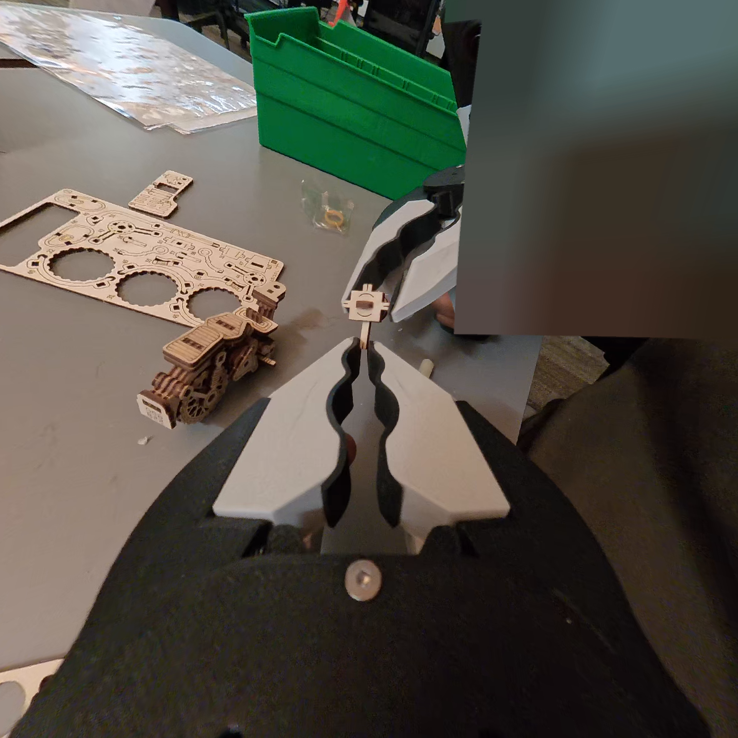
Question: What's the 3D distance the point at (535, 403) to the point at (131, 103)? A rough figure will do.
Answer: I get 56 inches.

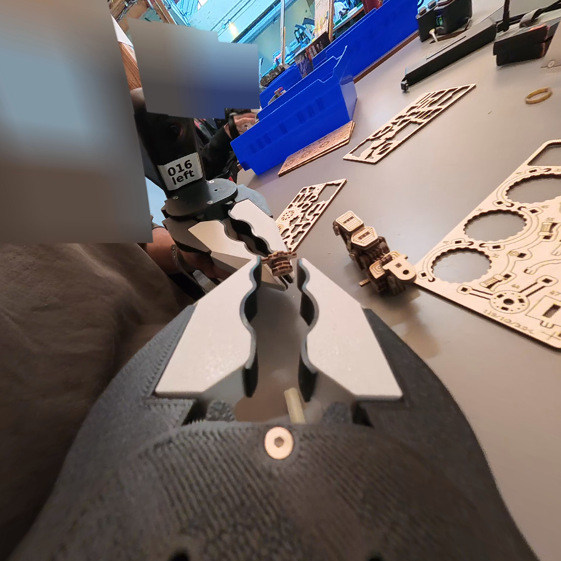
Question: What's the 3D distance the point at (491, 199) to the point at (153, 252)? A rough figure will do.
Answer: I get 15 inches.

